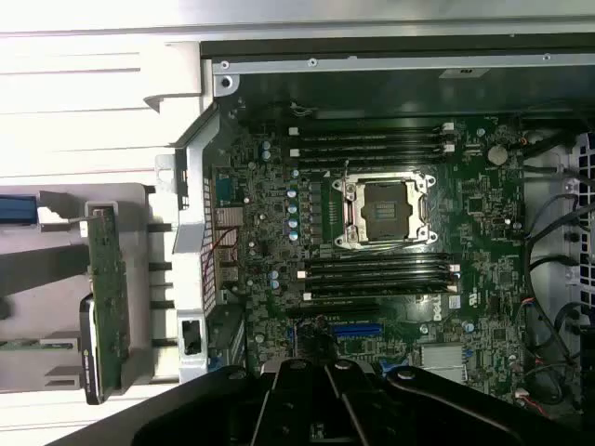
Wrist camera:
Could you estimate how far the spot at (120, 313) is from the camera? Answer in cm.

Estimated at 33.8 cm.

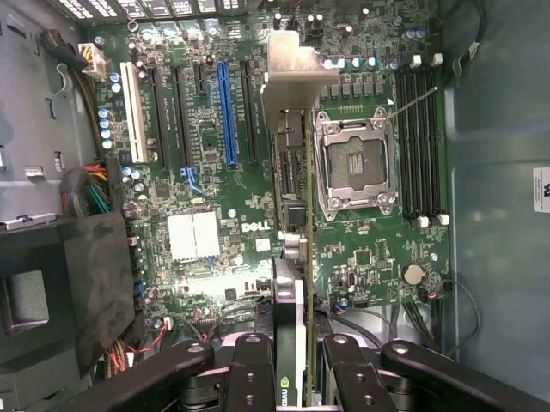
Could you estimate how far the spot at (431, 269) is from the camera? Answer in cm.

Estimated at 33.9 cm.

